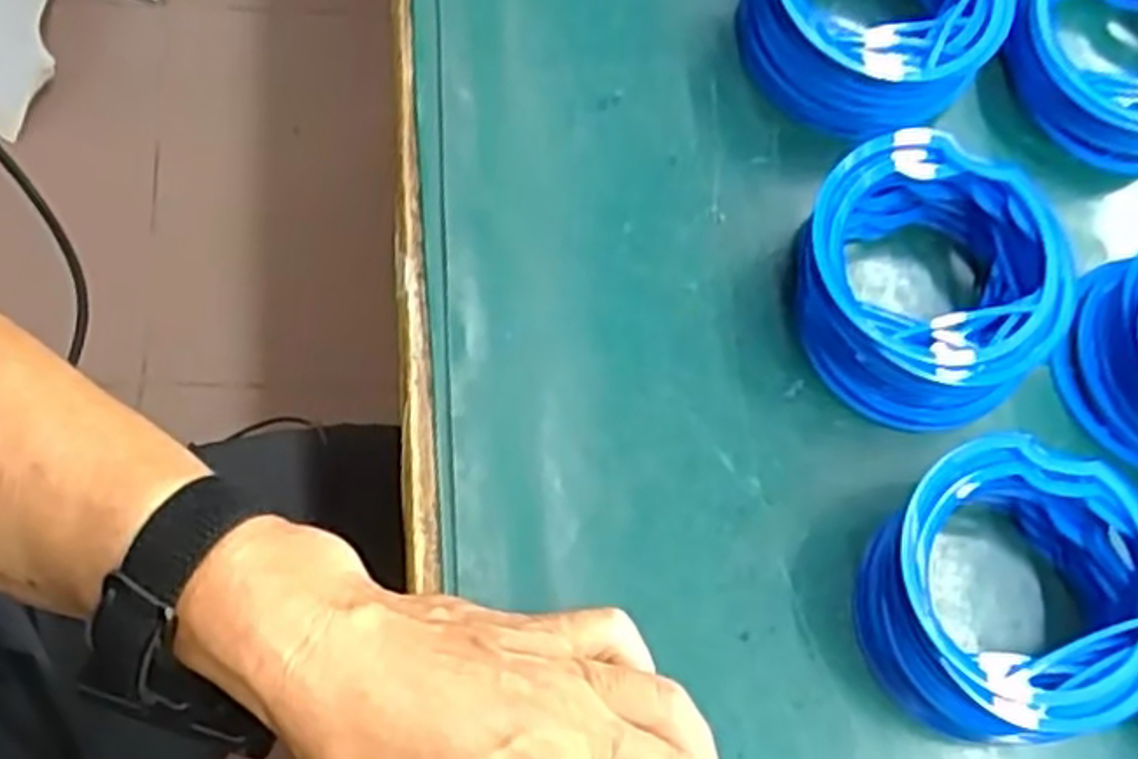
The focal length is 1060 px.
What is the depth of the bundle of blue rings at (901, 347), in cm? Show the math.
Opposite edges: (923, 127), (923, 432)
Real span ≈ 11.6 cm
Span in the image = 432 − 127 = 305 px
Depth = focal length × real span ÷ span in the image = 1060 × 11.6 ÷ 305 = 40.3 cm
